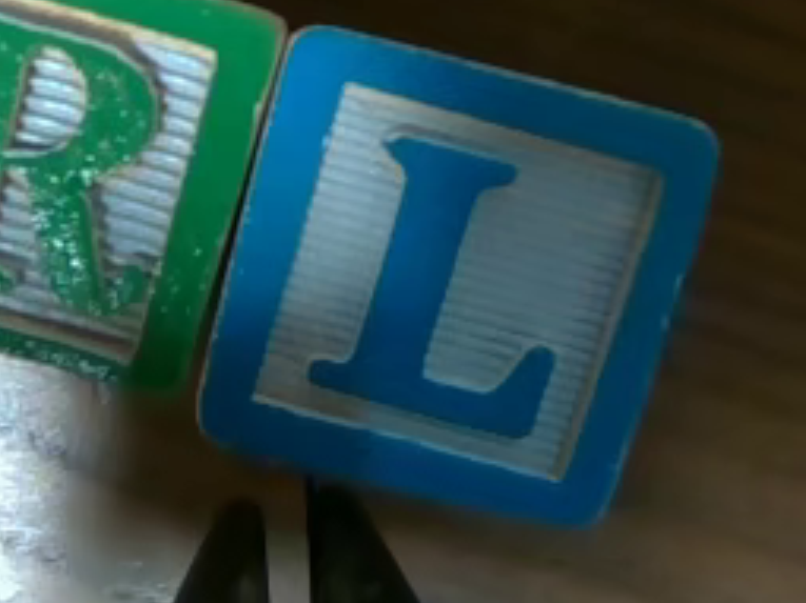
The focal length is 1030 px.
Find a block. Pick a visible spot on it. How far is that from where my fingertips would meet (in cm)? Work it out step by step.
Where the fingertips would meet: at (257, 586), depth ~ 9.5 cm
Block: at (475, 197), depth ~ 7.0 cm
Forward = object depth - fingertip depth = 7.0 - 9.5 = -2.5 cm
Right of the fingertips ~ 1.5 cm
Down from the fingertips ~ -3.6 cm
Distance = sqrt(forward**2 + right**2 + down**2) = sqrt((-2.5)**2 + 1.5**2 + (-3.6)**2) = 4.6 cm
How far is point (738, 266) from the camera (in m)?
0.101
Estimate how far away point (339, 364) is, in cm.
7.2
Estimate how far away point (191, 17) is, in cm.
6.9
